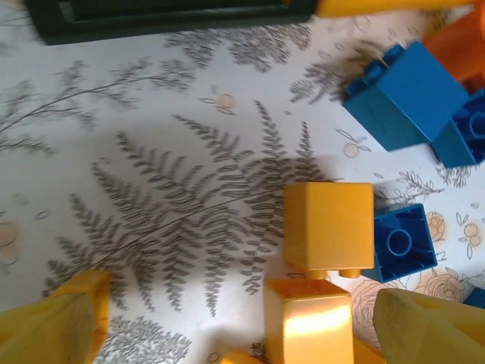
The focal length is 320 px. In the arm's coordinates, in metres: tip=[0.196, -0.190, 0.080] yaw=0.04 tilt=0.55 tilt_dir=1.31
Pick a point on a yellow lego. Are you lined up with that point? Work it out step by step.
Yellow lego: at (310, 330)
Spot straight below the gripper: (208, 266)
Offset right in the picture ≈ 0.040 m
Offset up in the picture ≈ -0.024 m
Picture right, in the arm's axes = (cos(yaw), sin(yaw)) = (cos(0.04), sin(0.04)) = (0.999, 0.040)
Picture up, in the arm's axes = (-sin(yaw), cos(yaw)) = (-0.040, 0.999)
Move = offset right × picture right + offset up × picture up = 0.040 × (0.999, 0.040) + (-0.024) × (-0.040, 0.999) = (0.041, -0.022) m
Target = tip + move = (0.196, -0.190) + (0.041, -0.022) = (0.237, -0.212) m
Distance to move = √(0.041² + (-0.022)²) = 0.047 m
Lined up (within 0.02 m)? 0.047 ≥ 0.02, so no
